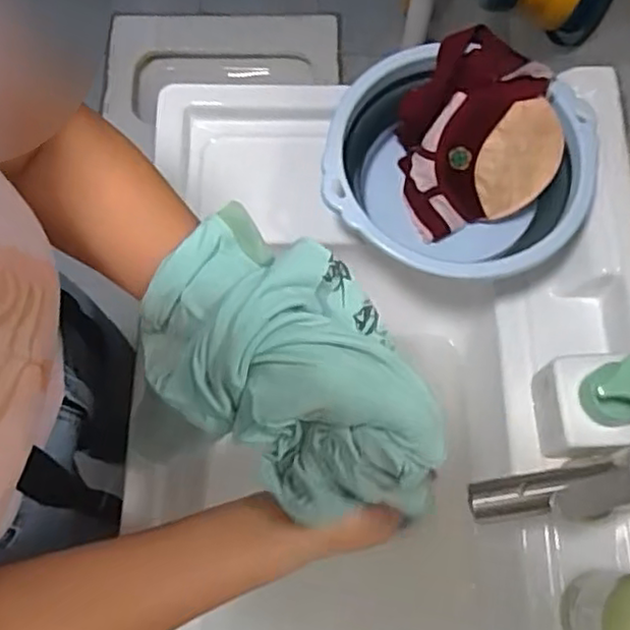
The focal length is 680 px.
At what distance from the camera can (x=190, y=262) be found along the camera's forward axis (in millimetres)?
381

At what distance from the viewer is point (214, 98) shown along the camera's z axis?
69.3 centimetres

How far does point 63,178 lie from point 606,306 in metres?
0.504

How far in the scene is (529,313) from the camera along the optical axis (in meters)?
0.660

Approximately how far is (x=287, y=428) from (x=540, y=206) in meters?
0.384

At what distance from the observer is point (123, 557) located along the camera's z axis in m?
0.386

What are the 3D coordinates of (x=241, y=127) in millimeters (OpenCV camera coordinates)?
(-77, -196, 709)

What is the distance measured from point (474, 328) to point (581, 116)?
0.229 metres

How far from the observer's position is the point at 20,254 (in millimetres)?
305

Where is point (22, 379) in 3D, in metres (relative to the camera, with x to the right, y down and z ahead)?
(-0.137, 0.030, 0.318)

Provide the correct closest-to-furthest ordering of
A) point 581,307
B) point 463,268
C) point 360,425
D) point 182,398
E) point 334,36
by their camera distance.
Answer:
point 360,425, point 182,398, point 463,268, point 581,307, point 334,36

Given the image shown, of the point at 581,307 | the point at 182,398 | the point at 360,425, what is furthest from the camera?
the point at 581,307

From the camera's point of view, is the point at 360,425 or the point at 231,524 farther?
the point at 231,524

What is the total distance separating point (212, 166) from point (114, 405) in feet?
0.950

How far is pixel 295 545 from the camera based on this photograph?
412 millimetres

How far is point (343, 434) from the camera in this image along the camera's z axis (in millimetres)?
367

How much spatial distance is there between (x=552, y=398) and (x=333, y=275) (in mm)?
276

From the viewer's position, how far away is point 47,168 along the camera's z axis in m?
0.371

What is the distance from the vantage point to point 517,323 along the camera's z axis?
2.171 feet

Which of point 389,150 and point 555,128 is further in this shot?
point 389,150

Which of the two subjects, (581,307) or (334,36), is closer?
(581,307)

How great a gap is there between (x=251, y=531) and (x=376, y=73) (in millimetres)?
432

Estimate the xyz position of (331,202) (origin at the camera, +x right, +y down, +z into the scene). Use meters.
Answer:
(0.014, -0.098, 0.591)
